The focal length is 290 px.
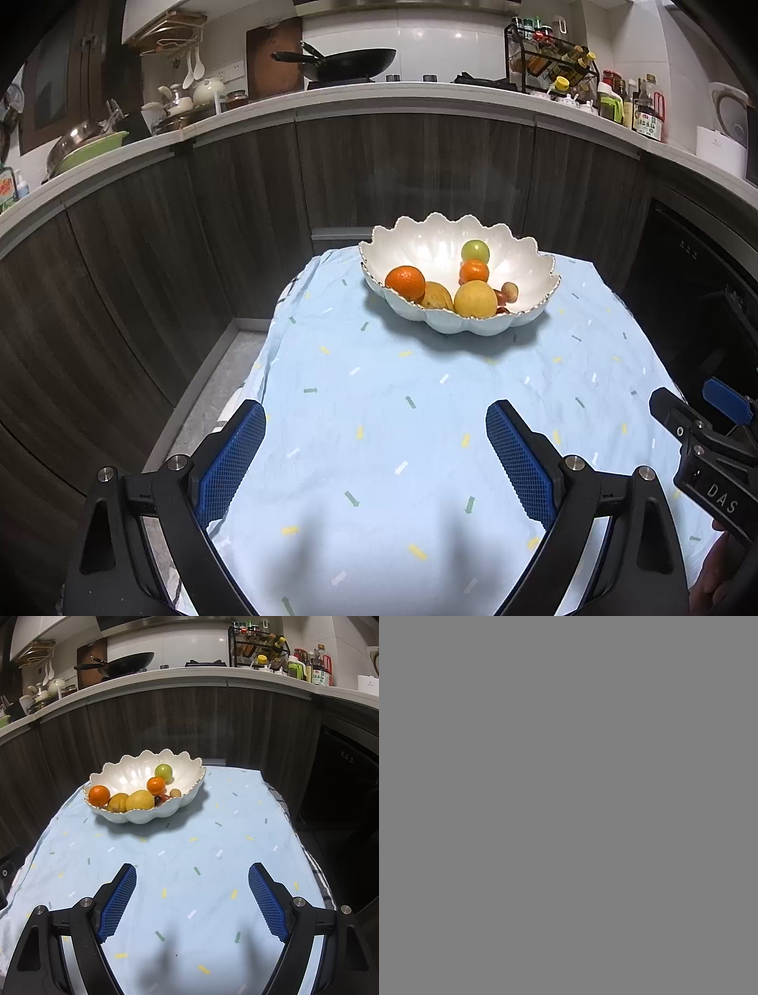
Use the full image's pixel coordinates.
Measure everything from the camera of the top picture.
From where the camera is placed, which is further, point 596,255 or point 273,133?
point 596,255

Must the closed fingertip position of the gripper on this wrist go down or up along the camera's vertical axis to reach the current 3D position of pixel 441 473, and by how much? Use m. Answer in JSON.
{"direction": "down", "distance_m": 0.092}

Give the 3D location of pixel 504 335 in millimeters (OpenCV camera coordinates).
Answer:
(163, 17, 347)

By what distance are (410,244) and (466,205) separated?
310 mm

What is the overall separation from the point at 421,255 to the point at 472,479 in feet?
1.192

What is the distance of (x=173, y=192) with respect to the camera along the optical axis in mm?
631

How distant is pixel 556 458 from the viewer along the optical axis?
0.223 ft

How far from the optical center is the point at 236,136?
0.602 m

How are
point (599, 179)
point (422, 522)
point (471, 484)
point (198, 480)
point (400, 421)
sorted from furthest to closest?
point (599, 179) → point (400, 421) → point (471, 484) → point (422, 522) → point (198, 480)

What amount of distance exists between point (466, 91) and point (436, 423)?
653mm

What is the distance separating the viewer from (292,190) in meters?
0.705

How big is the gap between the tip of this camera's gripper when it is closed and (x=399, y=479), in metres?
0.130

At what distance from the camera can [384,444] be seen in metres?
0.244

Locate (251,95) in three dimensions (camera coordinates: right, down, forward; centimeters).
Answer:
(-54.3, -100.2, 90.1)

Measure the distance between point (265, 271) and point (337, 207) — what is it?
334 mm

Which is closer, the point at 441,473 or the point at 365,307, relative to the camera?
the point at 441,473

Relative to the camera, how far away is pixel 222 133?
0.597 meters

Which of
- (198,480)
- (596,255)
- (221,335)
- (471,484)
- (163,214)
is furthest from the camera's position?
(221,335)

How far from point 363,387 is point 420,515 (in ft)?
0.470

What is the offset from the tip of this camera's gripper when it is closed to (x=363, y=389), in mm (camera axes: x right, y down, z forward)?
(-12, 33, 163)

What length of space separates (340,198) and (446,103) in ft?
1.196

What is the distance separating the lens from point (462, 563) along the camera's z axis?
0.506 ft

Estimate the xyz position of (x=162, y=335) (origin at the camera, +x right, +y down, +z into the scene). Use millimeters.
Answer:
(-602, 37, 663)

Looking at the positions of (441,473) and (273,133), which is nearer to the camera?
(441,473)

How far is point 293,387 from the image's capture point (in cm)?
29.4

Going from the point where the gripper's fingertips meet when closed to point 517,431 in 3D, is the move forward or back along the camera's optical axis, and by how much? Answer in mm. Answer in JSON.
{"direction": "back", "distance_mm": 46}

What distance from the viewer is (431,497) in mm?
202
